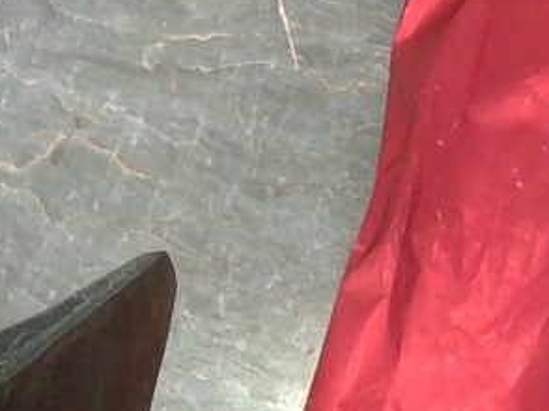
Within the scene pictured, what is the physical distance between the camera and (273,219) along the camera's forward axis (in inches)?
16.88

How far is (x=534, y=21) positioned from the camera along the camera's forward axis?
13.60 inches

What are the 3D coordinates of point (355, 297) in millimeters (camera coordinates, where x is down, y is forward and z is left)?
(45, 359, -41)

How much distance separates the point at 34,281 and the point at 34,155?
84 mm

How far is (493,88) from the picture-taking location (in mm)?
350

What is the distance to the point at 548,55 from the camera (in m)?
0.338

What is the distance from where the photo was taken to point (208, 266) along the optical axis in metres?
0.441

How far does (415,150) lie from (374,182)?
50 millimetres

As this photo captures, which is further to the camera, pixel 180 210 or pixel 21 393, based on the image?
pixel 180 210

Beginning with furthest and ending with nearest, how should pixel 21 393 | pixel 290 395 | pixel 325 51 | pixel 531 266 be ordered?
pixel 325 51 → pixel 290 395 → pixel 531 266 → pixel 21 393

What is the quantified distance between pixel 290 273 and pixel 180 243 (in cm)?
7.5

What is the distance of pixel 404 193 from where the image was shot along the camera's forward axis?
35.7 centimetres

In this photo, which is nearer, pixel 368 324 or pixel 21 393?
pixel 21 393

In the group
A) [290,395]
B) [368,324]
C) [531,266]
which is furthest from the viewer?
[290,395]

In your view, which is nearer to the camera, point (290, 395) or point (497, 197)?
point (497, 197)

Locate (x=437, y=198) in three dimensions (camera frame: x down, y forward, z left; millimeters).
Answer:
(-3, 351, -80)

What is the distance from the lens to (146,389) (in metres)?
0.140

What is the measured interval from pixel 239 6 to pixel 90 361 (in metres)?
0.386

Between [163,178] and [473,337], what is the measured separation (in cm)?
22.3

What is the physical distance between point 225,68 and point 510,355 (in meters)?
0.251

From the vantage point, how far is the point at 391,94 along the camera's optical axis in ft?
1.296

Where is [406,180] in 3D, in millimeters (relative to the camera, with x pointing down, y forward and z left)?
(-13, 359, -66)

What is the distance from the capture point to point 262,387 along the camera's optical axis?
0.412 meters
